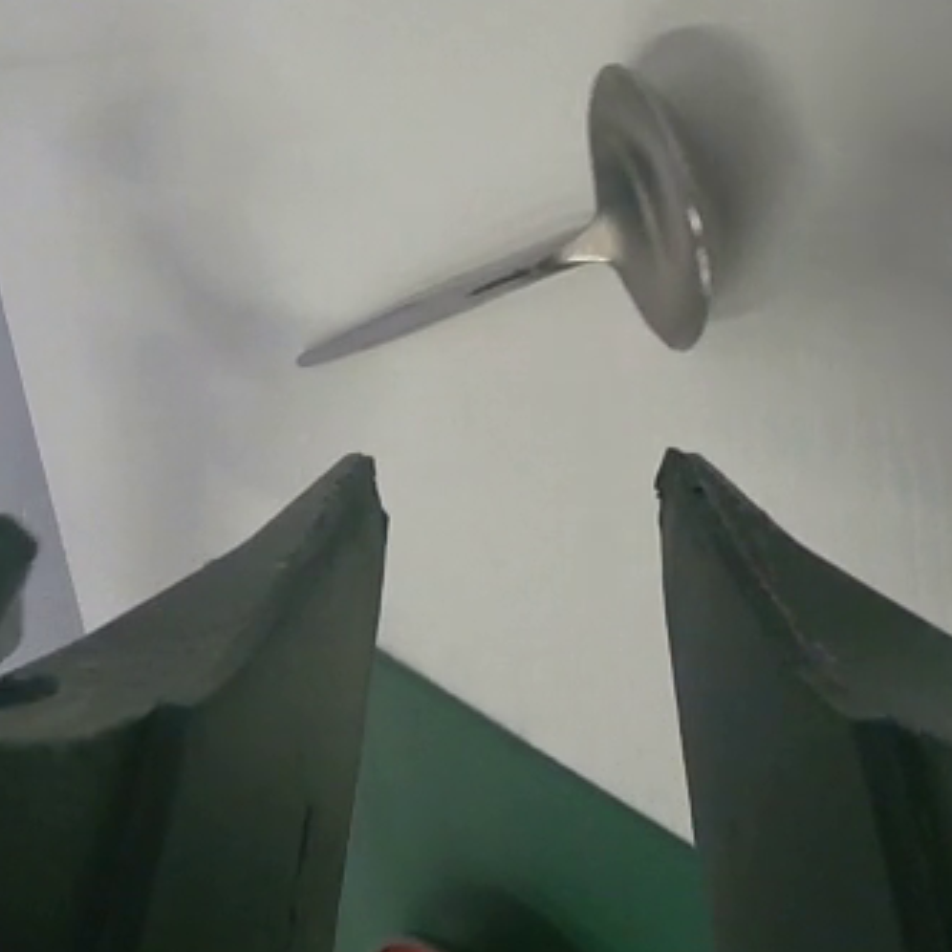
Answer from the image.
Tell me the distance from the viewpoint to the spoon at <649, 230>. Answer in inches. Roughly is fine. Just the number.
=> 7
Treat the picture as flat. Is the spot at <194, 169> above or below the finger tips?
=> above
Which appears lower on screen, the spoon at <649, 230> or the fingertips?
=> the fingertips
